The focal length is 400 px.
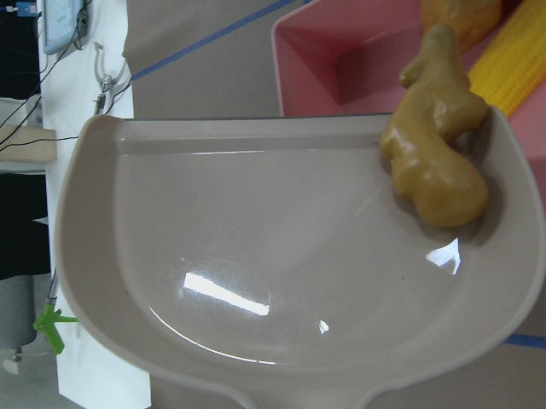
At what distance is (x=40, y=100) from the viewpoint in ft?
4.16

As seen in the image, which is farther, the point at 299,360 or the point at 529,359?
the point at 529,359

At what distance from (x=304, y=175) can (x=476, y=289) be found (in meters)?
0.11

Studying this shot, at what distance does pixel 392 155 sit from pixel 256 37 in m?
0.39

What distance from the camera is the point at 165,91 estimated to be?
67.6 centimetres

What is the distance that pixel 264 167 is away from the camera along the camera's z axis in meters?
0.23

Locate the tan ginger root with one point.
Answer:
[434,153]

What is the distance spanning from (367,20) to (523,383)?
367mm

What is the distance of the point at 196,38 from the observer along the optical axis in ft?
2.03

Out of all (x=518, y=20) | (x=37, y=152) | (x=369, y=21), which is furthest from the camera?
(x=37, y=152)

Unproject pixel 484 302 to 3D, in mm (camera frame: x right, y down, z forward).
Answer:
(99, 45, 186)

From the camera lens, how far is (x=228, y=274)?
0.21m

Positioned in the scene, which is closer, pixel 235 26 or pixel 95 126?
pixel 95 126

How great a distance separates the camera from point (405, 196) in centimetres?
21.2

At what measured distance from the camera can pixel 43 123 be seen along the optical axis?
4.116 ft

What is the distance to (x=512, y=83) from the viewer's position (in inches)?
13.30

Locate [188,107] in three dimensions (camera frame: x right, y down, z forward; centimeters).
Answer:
(-13.5, -15.9, 63.6)

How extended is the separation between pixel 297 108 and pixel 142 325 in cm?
27.1
